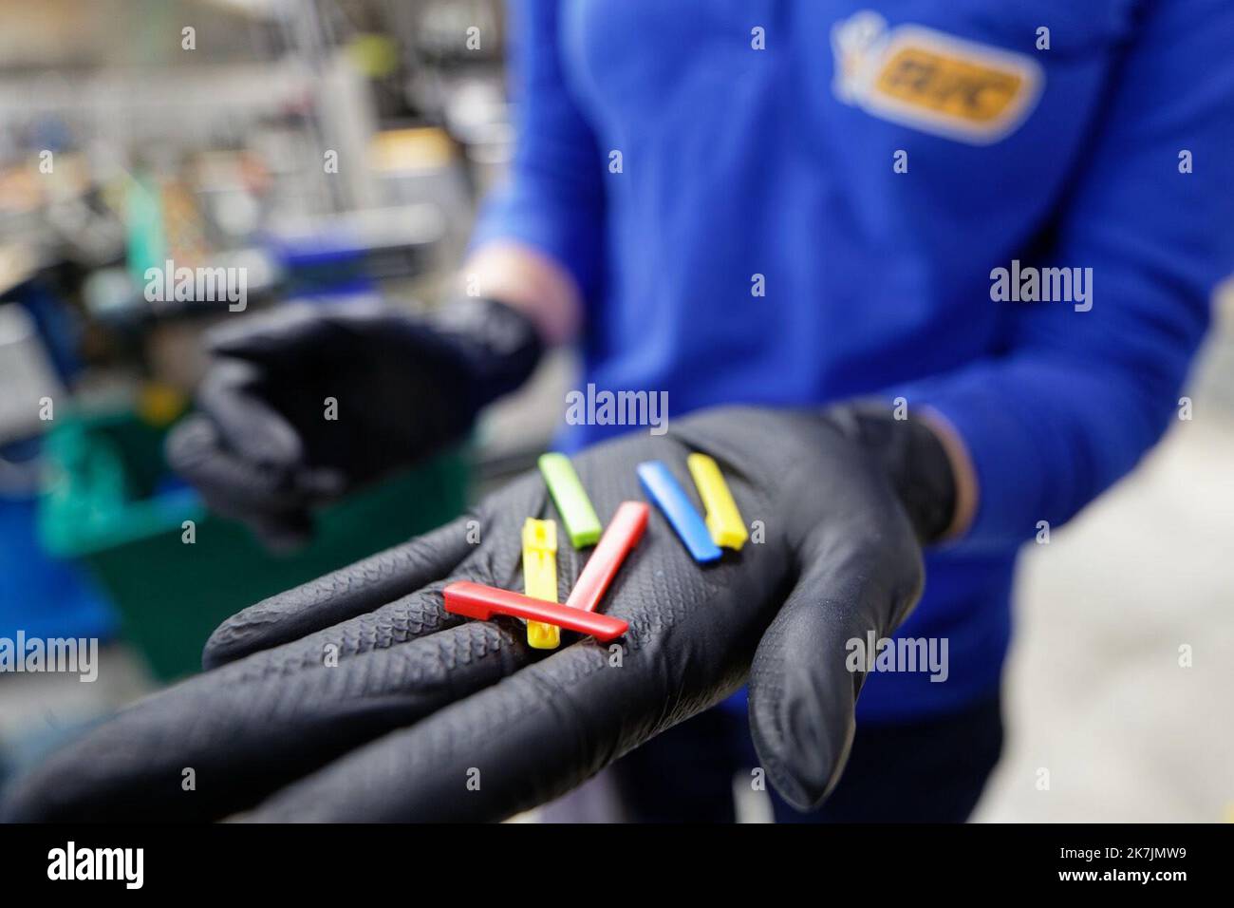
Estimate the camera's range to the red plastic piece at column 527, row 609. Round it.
18 cm
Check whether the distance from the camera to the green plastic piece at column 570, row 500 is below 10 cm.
no
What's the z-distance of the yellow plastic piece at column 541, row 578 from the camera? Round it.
20 cm
